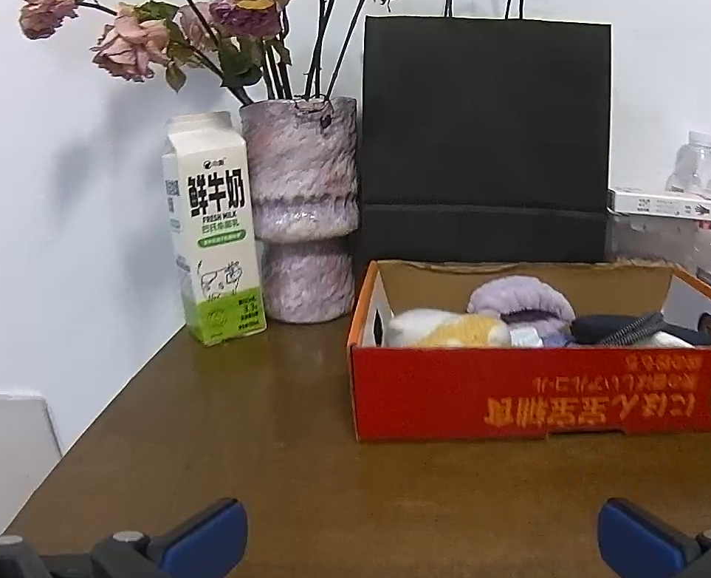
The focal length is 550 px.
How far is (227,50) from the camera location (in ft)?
1.716

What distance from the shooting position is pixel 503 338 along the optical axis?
0.403m

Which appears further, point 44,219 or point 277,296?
point 44,219

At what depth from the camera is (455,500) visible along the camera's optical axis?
0.987ft

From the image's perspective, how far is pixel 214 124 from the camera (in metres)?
0.543

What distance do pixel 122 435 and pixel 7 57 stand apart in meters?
0.648

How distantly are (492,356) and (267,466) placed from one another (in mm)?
164

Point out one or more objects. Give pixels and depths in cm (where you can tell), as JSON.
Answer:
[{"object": "black paper bag", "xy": [486, 134], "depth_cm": 53.0}, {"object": "milk carton", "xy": [214, 230], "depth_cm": 53.7}, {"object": "yellow-and-white plush toy", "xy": [449, 331], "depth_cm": 40.6}, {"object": "red cardboard box", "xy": [567, 392], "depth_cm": 33.8}, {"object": "lilac fuzzy band", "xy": [519, 301]}, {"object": "cord", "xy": [626, 327]}]

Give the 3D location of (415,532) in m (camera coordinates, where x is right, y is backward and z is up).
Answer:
(0.031, -0.276, -0.131)

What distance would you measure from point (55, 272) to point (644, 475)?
0.795 metres

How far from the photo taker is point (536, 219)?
0.541 m

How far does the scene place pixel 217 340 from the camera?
22.11 inches

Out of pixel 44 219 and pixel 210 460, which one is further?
pixel 44 219

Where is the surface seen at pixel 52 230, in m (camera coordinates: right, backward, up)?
(-0.451, -0.729, 0.099)

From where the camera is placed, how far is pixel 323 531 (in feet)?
0.925

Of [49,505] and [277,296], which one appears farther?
[277,296]

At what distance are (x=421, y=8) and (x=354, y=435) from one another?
1.643 ft

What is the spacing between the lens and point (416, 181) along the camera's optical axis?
553 mm
